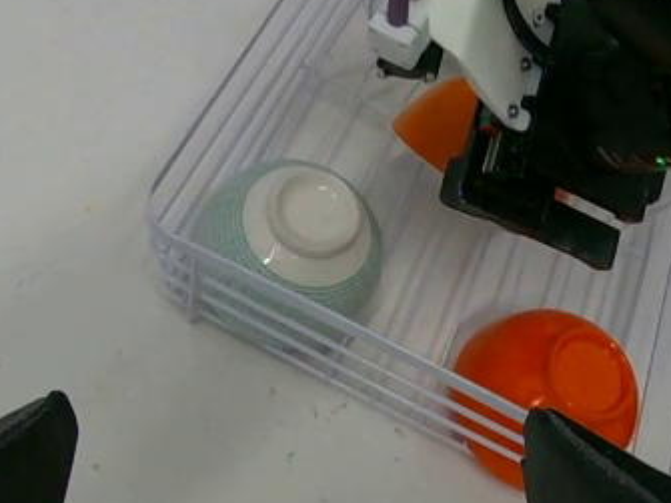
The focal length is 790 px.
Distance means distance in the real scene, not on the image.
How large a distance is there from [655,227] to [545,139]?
0.310 m

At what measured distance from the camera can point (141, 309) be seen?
438 mm

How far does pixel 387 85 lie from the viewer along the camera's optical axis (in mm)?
576

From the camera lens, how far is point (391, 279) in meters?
0.499

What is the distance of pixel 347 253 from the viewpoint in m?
0.410

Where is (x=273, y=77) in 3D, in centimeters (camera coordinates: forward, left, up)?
(54.7, 4.2, 11.7)

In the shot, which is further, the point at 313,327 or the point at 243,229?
the point at 313,327

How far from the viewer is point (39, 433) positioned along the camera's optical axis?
0.130 m

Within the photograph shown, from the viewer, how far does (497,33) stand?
0.991 ft

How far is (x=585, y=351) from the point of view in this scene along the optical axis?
0.422 meters

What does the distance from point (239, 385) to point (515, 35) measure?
0.237m

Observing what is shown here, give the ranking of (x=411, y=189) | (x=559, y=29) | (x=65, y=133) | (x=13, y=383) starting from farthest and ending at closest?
(x=411, y=189) → (x=65, y=133) → (x=13, y=383) → (x=559, y=29)

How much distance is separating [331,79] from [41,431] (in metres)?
0.459

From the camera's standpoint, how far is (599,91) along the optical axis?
1.003 ft

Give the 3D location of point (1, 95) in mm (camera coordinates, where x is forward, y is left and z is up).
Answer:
(476, 200, 93)

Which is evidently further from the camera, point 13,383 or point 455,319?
point 455,319

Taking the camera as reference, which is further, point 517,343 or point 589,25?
point 517,343

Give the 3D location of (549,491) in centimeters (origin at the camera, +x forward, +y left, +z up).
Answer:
(12.9, -3.6, -4.1)

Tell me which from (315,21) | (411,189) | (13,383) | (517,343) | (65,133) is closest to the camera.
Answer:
(13,383)

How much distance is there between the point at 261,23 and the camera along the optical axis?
567 mm

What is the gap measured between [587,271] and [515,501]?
182 mm

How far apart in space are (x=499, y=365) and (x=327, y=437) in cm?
10.4

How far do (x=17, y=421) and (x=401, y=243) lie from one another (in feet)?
1.312
